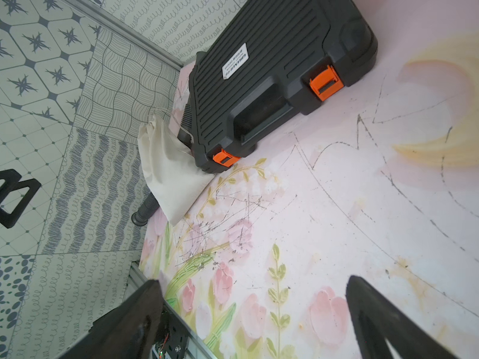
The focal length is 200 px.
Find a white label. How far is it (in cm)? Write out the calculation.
Position in the image: (239, 57)
Edge pixels: (222, 76), (246, 50)
Span in the image = sqrt((246 - 222)^2 + (76 - 50)^2) = 35 px
Physical span ≈ 6.9 cm
Distance = focal length * physical span / span in the image = 200 * 6.9 / 35 = 39.4 cm
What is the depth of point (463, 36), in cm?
23.7
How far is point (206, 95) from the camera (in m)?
0.456
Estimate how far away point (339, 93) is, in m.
0.328
